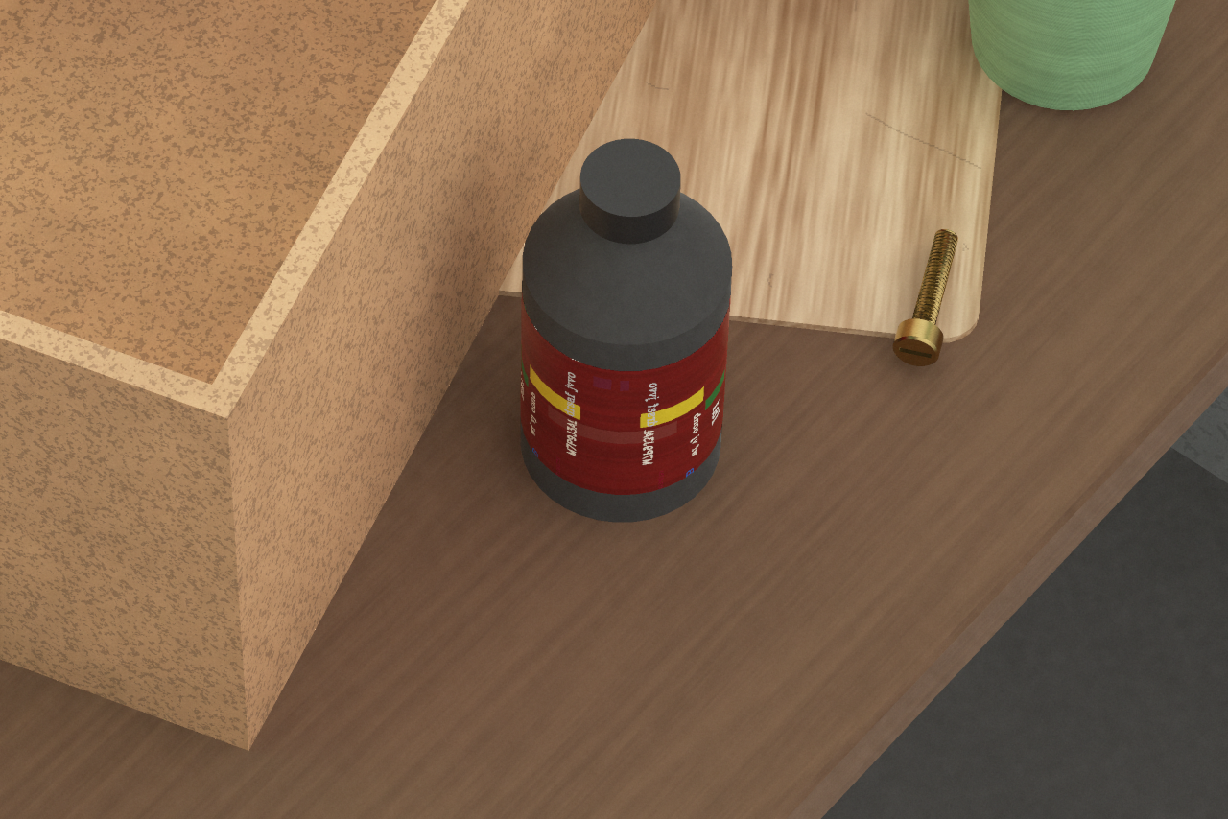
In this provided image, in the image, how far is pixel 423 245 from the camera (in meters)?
1.590

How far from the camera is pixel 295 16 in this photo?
69.41 inches

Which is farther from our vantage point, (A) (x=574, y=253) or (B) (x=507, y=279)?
(B) (x=507, y=279)

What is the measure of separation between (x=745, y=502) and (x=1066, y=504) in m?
0.101

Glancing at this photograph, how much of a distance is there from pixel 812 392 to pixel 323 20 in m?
0.221

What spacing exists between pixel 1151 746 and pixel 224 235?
97.2cm

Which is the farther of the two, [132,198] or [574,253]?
[132,198]

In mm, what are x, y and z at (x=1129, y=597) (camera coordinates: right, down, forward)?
(258, 94, 2621)

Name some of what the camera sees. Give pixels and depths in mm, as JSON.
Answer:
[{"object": "bolt", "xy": [922, 327], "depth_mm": 1671}]

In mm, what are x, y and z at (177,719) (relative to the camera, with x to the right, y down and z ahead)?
(-133, 94, 1594)

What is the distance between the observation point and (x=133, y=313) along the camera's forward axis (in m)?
1.687

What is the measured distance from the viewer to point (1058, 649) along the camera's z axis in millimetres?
2601

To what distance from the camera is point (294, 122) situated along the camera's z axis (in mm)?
1736

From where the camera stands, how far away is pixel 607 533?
164.3cm

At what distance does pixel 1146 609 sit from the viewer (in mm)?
2617

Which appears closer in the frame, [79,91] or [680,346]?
[680,346]

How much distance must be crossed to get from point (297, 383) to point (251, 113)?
0.809 ft

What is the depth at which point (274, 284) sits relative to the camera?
1484 millimetres
